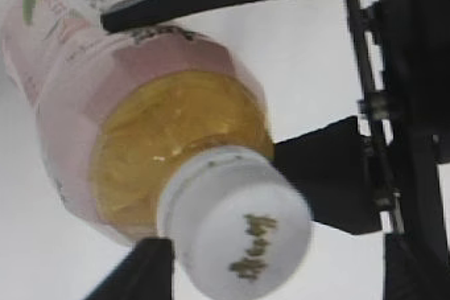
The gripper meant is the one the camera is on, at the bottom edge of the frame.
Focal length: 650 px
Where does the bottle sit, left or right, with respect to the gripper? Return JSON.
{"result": "left"}
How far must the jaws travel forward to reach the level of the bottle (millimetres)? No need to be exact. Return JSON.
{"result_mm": 62}
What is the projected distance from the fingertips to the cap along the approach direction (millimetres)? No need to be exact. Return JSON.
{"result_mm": 25}
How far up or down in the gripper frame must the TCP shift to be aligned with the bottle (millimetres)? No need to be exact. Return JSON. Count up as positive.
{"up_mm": 8}
